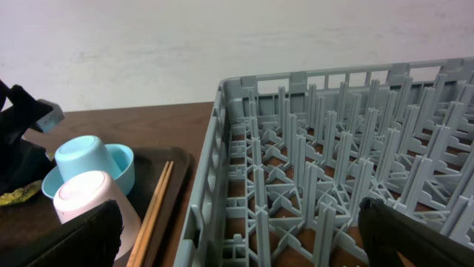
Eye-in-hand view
Viewed in portrait after a clockwise quarter-turn, does the white cup at column 91, row 188 lie toward the bottom or top?
Answer:
Top
Starting from the middle of the photo, should the arm slide right or left to avoid the light-blue bowl at column 121, row 152?
Answer:
Right
Should the operator aim the camera further right or left to frame the white cup at column 91, row 188 in the middle?
Answer:
Left
